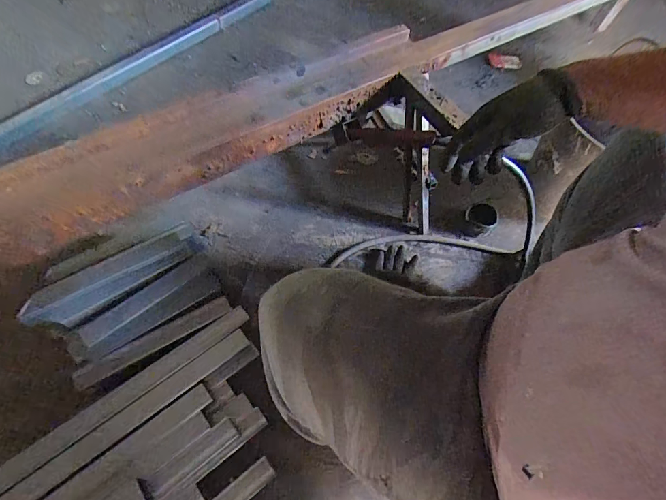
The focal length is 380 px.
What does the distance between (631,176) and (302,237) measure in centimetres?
67.0

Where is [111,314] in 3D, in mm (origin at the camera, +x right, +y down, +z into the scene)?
(-426, 124, 731)

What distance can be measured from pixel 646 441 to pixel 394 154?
860 mm

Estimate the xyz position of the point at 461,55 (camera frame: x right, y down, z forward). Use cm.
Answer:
(28.4, -42.9, 84.1)

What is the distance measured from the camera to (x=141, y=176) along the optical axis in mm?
600

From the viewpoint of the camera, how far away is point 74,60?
4.055 ft

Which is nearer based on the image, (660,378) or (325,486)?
(660,378)

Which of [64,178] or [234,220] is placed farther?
[234,220]

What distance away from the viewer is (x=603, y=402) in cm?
21.4

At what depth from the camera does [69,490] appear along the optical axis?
2.040 ft

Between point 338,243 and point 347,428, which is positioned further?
point 338,243

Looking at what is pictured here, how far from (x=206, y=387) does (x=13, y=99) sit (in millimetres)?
1259

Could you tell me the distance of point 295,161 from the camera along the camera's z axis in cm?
106.8

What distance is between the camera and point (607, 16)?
144.7cm

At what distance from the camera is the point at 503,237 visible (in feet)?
3.28

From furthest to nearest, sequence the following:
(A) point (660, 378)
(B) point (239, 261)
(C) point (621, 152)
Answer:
(B) point (239, 261), (C) point (621, 152), (A) point (660, 378)

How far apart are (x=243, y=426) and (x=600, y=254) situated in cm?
63.0

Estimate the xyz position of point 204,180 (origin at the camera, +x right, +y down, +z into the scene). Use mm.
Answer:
(-225, -122, 668)

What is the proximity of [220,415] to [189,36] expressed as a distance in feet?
3.98

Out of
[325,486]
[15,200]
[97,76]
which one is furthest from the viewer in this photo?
[97,76]

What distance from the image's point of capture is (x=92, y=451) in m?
0.65

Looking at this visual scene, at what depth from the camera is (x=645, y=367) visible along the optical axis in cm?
21.0

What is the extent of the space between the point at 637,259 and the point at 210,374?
680 mm
